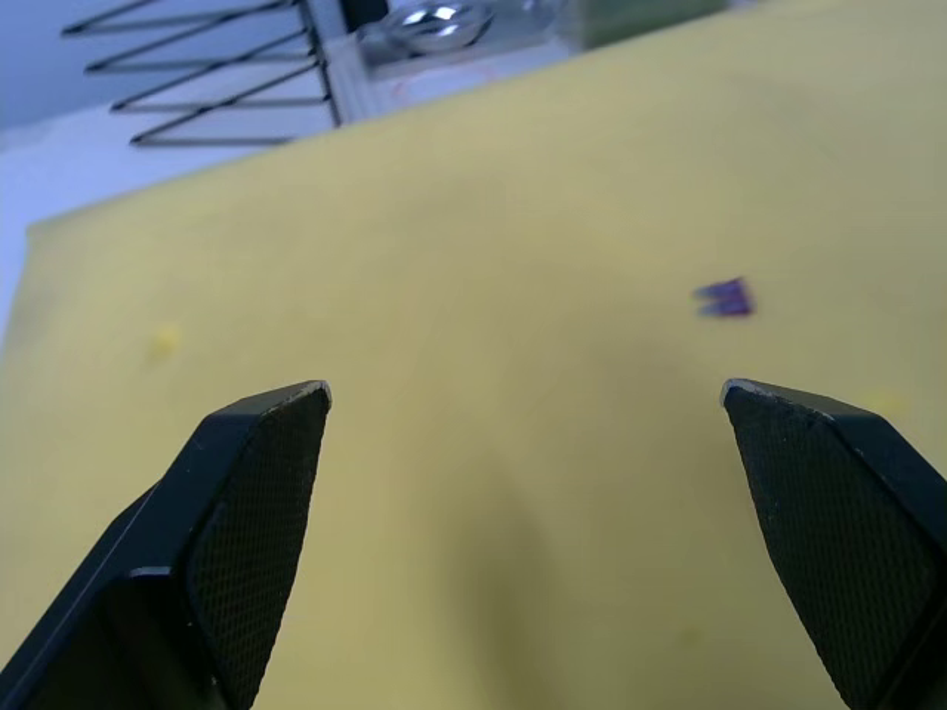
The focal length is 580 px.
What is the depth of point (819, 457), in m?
0.075
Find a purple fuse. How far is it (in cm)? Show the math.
Position in the image: (722, 299)
Opposite edges: (700, 306), (750, 294)
Apparent size = √((750 − 700)² + (306 − 294)²) = 51 px
Physical size ≈ 2.1 cm
Depth = focal length × physical size / apparent size = 580 × 2.1 / 51 = 23.9 cm
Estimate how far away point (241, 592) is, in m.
0.066
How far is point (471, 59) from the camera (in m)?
0.516
